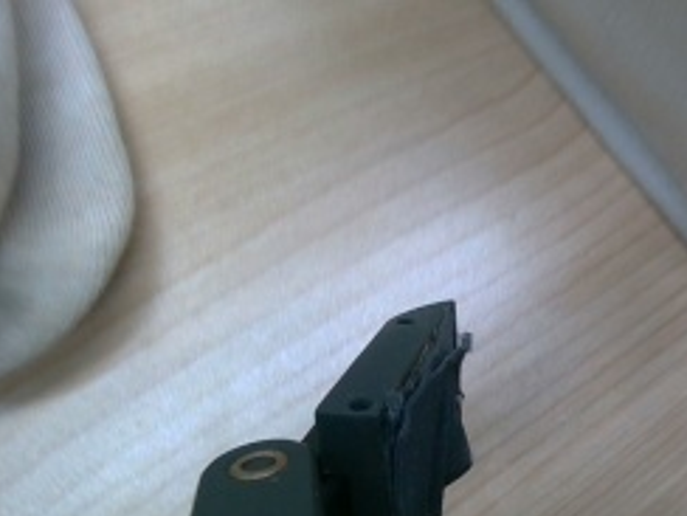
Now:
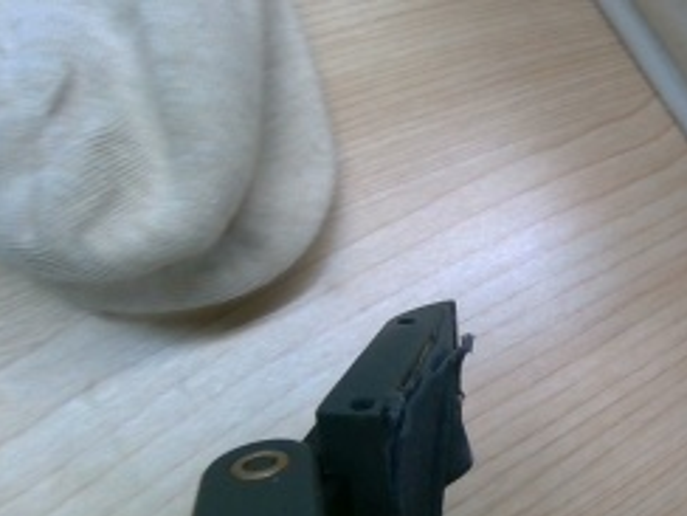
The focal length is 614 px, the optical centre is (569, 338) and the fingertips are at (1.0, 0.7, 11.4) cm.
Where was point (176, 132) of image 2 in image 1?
out of view
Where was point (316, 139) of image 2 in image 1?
[104, 170]
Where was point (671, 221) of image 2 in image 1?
[566, 216]
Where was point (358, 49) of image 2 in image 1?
[169, 55]
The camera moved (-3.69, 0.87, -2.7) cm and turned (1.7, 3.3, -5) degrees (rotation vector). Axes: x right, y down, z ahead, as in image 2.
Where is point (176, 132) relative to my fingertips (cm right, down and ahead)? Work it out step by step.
Match in image 1: out of view, so can't triangulate
Depth by eye: about 11.3 cm
Right of the camera = (x - centre x) * depth / focal length = (176 - 569) * 11.3 / 614 = -7.2 cm
Down from the camera = (y - centre y) * depth / focal length = (132 - 338) * 11.3 / 614 = -3.8 cm
Offset = (right, down, depth) - fingertips = (-7.2, -3.8, 11.3) - (1.0, 0.7, 11.4) = (-8.2, -4.5, -0.1) cm
Between the fingers? no
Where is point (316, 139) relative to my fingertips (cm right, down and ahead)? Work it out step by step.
Match in image 1: (104, 170)
Lens distortion: small
Without the rotation = (104, 170) rotated by (-1.7, -3.3, 5) degrees = (67, 139)
Disparity in x = 67 - 316 = -249 px
Pixels from centre = 67 - 569 = -502 px
Depth = (focal length * move right - pixels from centre * move ahead) / disparity = (614 * (-3.69) - (-502) * (-2.7)) / (-249) = (-2265.66 - 1355.4) / (-249) = -3621.06 / (-249) = 14.5 cm
Right of the camera = (x - centre x) * depth / focal length = (316 - 569) * 14.5 / 614 = -6.0 cm
Down from the camera = (y - centre y) * depth / focal length = (139 - 338) * 14.5 / 614 = -4.7 cm
Offset = (right, down, depth) - fingertips = (-6.0, -4.7, 14.5) - (1.0, 0.7, 11.4) = (-7.0, -5.4, 3.1) cm
Between the fingers? no
